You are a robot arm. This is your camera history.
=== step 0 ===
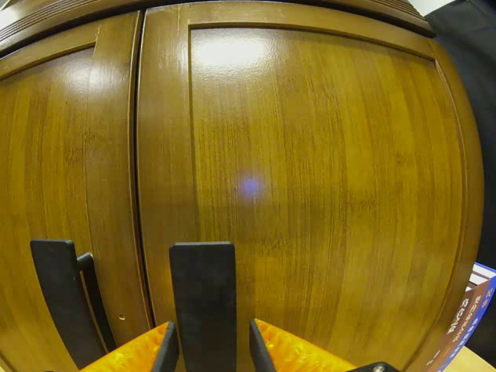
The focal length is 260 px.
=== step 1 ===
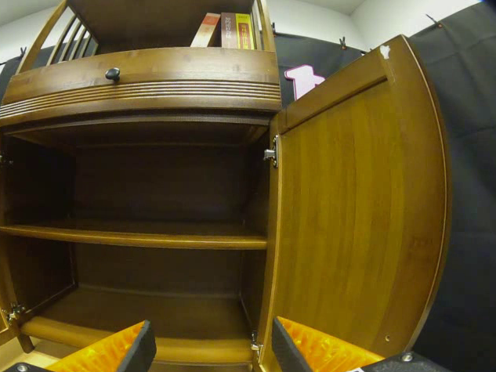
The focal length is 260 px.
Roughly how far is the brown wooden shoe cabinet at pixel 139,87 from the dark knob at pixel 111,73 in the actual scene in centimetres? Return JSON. {"value_cm": 6.4}
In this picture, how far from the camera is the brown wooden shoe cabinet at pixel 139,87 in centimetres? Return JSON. {"value_cm": 38.3}
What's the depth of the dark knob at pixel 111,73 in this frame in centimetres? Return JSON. {"value_cm": 35.6}
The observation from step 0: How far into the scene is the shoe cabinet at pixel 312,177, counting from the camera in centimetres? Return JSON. {"value_cm": 15.4}
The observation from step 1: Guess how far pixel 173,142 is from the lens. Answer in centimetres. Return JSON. {"value_cm": 66.4}
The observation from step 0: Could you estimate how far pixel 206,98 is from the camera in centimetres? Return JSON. {"value_cm": 14.8}
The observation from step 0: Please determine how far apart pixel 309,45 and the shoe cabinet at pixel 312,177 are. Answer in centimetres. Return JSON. {"value_cm": 10.9}
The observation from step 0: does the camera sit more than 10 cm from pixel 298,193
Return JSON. {"value": true}
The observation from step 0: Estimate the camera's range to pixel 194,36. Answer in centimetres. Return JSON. {"value_cm": 14.7}
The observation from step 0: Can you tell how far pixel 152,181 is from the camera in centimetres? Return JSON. {"value_cm": 14.4}
